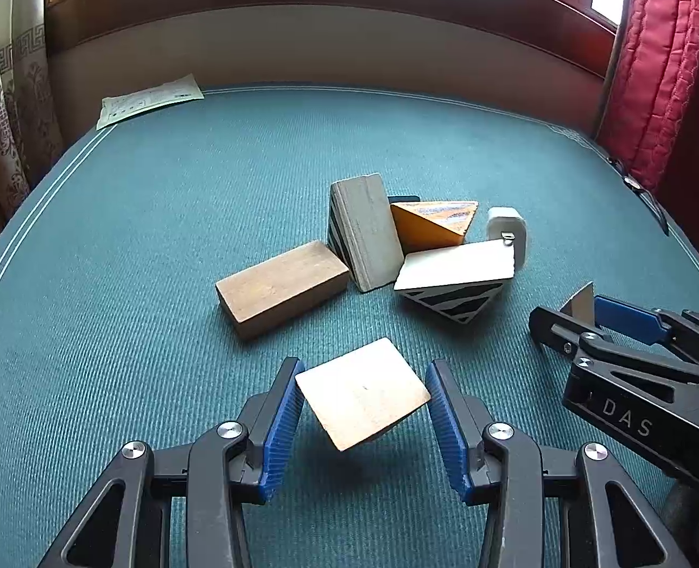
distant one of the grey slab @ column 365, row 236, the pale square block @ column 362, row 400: the grey slab
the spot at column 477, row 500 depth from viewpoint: 6 cm
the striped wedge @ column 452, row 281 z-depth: 15 cm
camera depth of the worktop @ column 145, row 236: 18 cm
